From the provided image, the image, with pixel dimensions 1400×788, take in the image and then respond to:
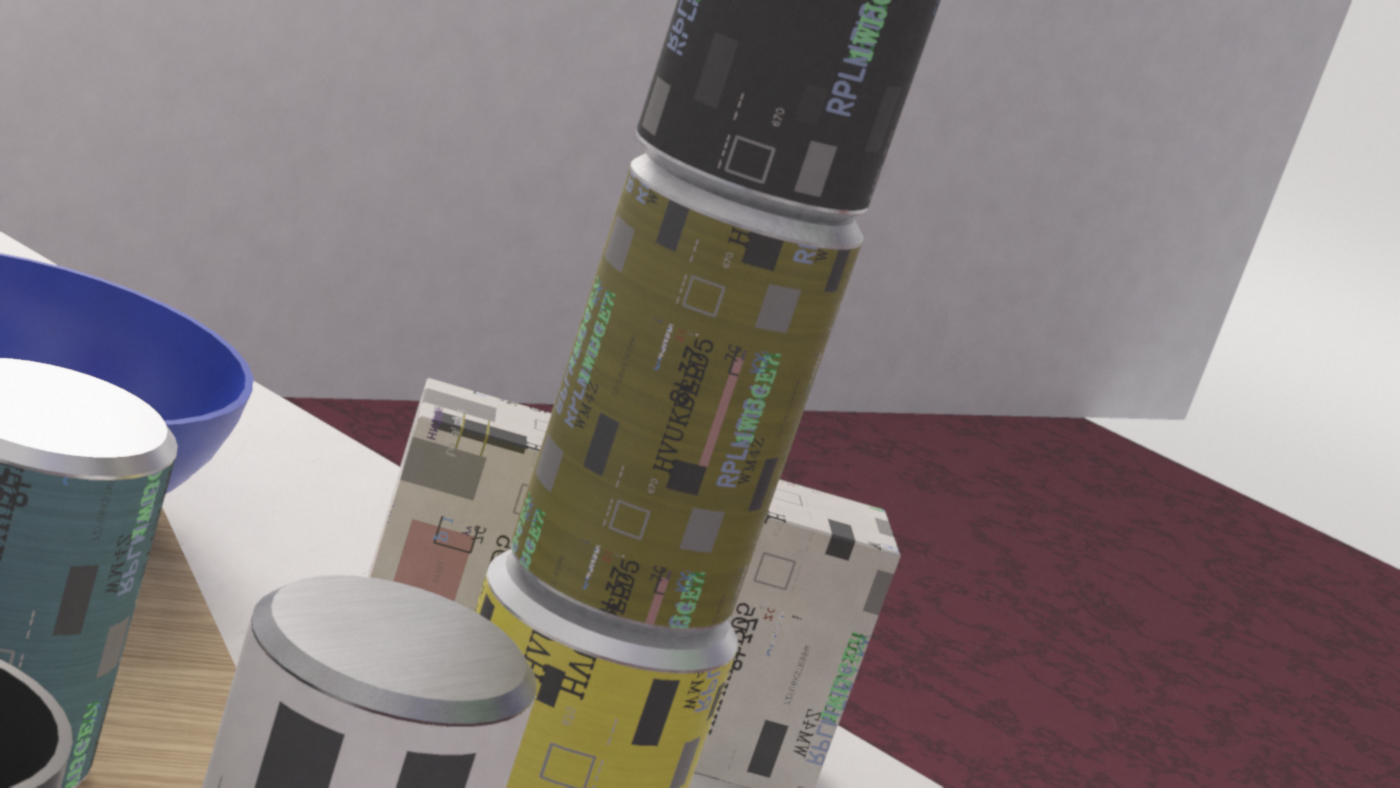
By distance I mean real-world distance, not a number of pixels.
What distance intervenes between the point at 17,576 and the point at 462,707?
14.4cm

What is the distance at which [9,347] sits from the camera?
0.923 metres

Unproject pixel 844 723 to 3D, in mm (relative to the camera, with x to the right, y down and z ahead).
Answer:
(201, 458, 3280)

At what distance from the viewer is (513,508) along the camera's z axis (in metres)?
0.799

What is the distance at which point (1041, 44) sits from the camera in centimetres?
470.7

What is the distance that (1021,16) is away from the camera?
15.188 ft

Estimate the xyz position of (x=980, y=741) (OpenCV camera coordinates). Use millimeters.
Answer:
(401, 497, 3374)

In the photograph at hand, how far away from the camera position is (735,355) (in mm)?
617

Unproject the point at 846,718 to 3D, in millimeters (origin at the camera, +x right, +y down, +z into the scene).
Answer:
(205, 454, 3299)

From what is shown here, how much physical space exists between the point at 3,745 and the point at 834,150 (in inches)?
9.91

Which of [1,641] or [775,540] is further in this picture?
[775,540]

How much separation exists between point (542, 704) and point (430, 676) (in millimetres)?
68

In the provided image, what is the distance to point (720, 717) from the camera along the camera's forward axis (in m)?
0.826

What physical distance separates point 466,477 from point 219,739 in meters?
0.217

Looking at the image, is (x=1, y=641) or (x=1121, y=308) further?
(x=1121, y=308)

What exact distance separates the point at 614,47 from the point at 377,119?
0.472 m

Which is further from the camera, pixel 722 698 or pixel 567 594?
pixel 722 698

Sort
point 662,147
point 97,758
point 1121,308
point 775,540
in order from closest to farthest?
point 662,147 < point 97,758 < point 775,540 < point 1121,308

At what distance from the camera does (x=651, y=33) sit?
13.138 feet

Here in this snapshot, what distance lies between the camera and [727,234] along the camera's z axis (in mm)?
607

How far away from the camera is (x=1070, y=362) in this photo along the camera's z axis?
5.246m

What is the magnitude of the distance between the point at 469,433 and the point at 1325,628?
3.868 meters

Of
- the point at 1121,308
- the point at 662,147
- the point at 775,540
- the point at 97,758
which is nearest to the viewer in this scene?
the point at 662,147
